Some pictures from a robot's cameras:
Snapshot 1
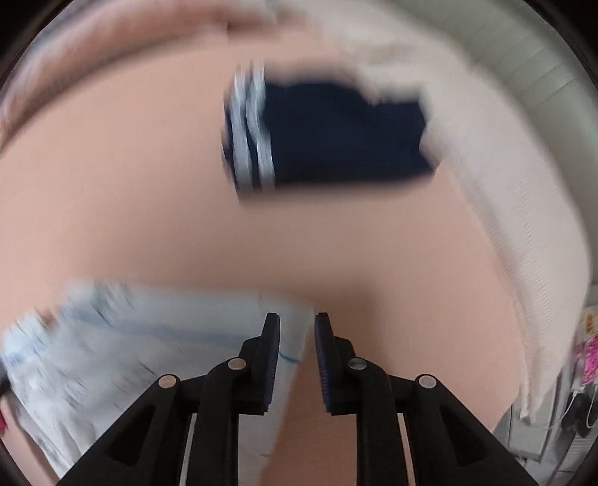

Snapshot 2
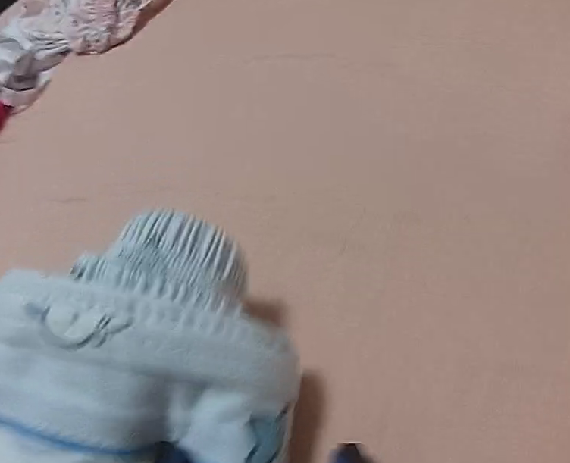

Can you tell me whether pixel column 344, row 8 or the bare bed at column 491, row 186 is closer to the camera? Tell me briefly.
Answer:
The bare bed at column 491, row 186, I think.
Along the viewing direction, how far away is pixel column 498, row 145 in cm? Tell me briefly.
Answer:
About 11.5 cm from the camera.
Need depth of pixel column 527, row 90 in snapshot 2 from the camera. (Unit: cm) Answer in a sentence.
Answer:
It's about 12.7 cm away.
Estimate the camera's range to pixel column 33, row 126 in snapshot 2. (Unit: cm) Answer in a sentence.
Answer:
The depth is 24.9 cm.
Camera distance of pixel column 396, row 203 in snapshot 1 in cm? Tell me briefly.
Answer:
23.3 cm.
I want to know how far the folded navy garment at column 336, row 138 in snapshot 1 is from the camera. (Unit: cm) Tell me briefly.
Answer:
Somewhere near 19.8 cm.
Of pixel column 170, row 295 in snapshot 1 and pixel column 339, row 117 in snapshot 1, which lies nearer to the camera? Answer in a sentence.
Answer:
Pixel column 170, row 295 in snapshot 1 is closer to the camera.
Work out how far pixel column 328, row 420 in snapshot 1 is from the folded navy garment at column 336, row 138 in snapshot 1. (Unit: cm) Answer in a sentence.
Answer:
That's roughly 25.7 cm.
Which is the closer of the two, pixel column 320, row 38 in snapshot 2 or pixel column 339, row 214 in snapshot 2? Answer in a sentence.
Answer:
Pixel column 339, row 214 in snapshot 2 is nearer.
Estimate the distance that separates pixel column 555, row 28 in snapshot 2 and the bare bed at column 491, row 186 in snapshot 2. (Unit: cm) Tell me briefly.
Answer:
Somewhere around 9.3 cm.
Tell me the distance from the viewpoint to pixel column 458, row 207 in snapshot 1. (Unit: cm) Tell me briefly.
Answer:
About 25.1 cm.
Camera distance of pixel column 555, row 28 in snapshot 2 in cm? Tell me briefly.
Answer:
Somewhere near 14.4 cm.
